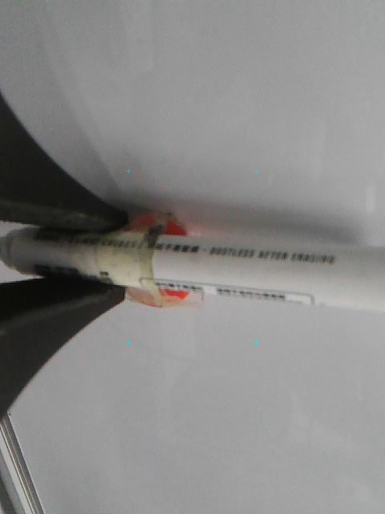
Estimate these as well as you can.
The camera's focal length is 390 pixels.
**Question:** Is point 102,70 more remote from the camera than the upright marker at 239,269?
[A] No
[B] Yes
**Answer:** [B] Yes

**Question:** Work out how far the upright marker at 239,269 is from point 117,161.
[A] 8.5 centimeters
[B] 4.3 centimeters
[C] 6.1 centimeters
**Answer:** [C] 6.1 centimeters

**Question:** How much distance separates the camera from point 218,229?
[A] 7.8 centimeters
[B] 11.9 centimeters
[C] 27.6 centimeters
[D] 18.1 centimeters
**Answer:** [B] 11.9 centimeters

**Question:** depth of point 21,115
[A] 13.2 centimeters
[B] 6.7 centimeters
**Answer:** [A] 13.2 centimeters

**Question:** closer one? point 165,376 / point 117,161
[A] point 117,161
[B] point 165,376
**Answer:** [A] point 117,161

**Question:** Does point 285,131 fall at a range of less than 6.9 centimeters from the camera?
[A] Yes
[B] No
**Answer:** [B] No

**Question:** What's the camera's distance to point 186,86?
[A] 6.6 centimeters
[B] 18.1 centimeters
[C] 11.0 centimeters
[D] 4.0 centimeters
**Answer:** [C] 11.0 centimeters

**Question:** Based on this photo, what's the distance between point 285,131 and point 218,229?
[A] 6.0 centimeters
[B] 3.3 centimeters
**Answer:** [B] 3.3 centimeters

